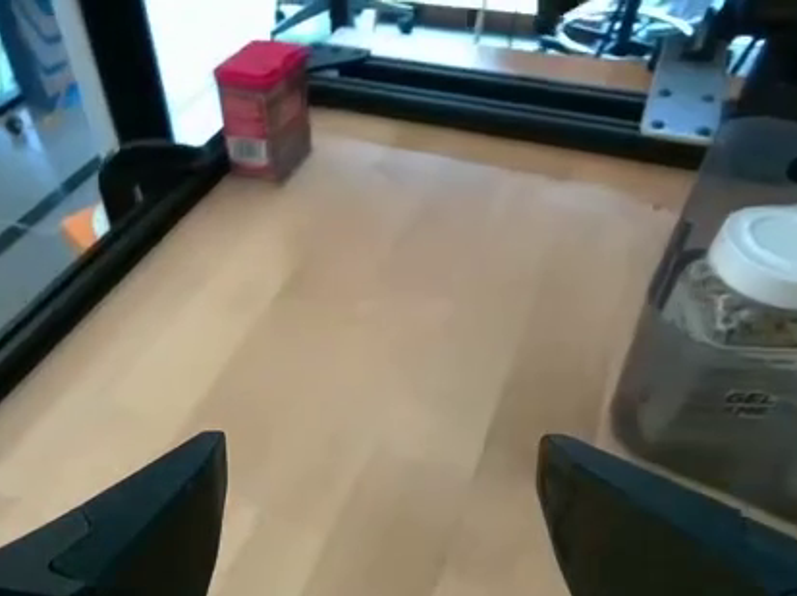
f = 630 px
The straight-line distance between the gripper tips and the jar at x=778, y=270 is 0.188 m.
